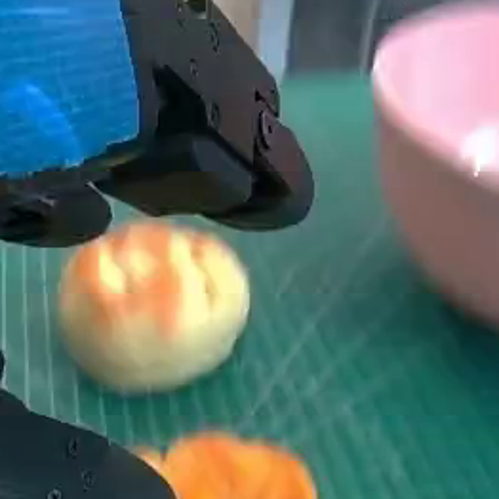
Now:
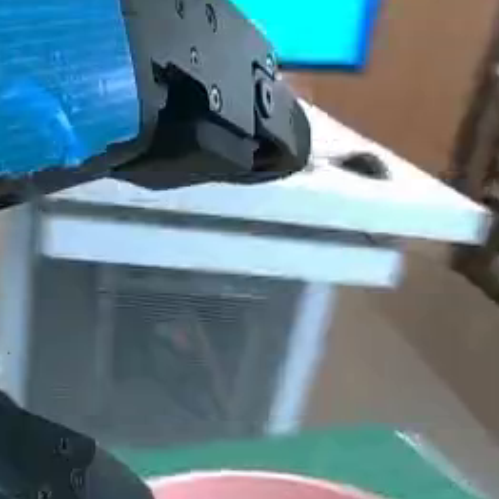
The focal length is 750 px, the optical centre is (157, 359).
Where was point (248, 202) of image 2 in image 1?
out of view
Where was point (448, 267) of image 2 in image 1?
out of view
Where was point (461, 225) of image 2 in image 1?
out of view
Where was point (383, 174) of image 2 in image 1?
out of view
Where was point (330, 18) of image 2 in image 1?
out of view
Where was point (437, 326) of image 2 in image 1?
out of view
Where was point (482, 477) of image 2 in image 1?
out of view
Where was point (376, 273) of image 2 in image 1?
out of view
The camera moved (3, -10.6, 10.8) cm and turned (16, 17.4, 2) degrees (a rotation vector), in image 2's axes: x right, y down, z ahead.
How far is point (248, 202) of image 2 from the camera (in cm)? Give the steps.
Match in image 1: out of view, so can't triangulate
Depth ≈ 102.3 cm
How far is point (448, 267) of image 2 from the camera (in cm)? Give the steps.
Match in image 1: out of view, so can't triangulate
Depth ≈ 324.1 cm
